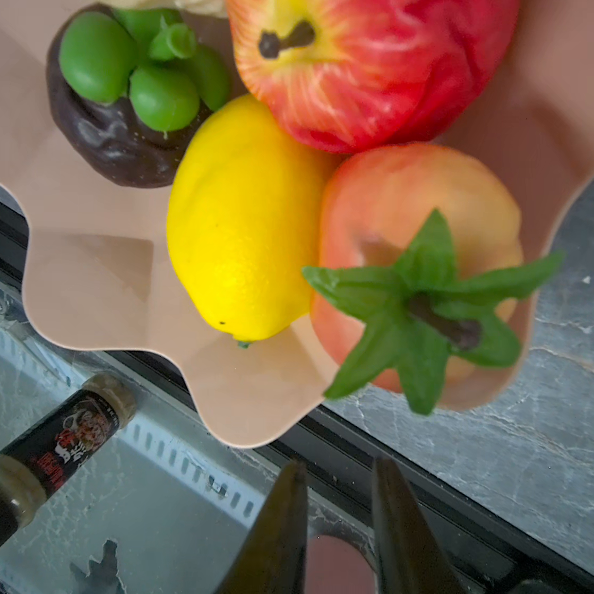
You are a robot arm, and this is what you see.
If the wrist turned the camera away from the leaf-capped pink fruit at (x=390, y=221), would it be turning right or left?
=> left
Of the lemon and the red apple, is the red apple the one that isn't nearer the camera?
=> no
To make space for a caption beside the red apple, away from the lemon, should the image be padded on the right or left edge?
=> right
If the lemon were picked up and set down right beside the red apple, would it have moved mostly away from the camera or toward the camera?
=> toward the camera
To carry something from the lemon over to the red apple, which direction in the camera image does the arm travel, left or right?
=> right
